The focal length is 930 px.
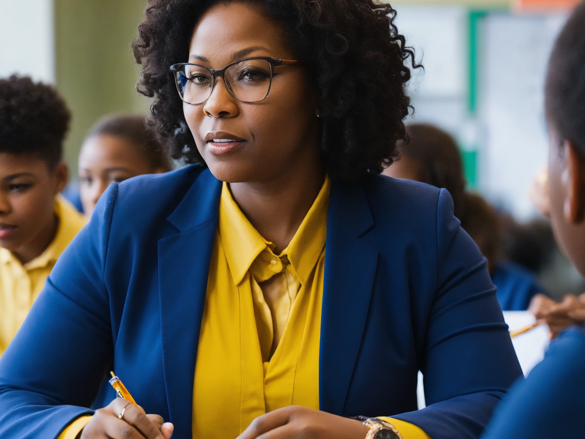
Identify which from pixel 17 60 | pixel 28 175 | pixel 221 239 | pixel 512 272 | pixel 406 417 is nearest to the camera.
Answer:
pixel 406 417

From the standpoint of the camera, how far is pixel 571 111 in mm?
863

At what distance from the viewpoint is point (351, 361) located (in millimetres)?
1588

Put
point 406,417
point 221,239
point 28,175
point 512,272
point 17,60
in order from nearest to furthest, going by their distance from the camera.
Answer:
point 406,417, point 221,239, point 28,175, point 512,272, point 17,60

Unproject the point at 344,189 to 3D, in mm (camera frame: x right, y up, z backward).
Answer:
(99, 58, -1779)

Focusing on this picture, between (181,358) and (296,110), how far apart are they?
1.64 ft

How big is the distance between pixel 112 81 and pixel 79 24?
1.59 ft

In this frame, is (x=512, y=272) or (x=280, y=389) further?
(x=512, y=272)

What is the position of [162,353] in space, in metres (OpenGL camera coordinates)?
(-0.22, -0.23, -1.59)

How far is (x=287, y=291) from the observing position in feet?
5.59

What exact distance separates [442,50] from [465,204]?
3786 millimetres

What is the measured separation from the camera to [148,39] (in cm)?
190

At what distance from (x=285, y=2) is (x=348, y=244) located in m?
0.45

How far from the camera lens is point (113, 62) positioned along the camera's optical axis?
6290mm

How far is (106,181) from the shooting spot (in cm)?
306

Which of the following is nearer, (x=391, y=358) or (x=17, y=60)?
(x=391, y=358)

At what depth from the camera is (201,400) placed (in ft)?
5.20

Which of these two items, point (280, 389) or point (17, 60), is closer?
point (280, 389)

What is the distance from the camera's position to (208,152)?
65.6 inches

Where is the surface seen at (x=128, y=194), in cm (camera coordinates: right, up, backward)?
(-31, 5, -173)

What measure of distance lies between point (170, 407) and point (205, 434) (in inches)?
3.0

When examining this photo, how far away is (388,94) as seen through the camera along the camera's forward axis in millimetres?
1805

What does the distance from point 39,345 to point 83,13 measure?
4.71 meters
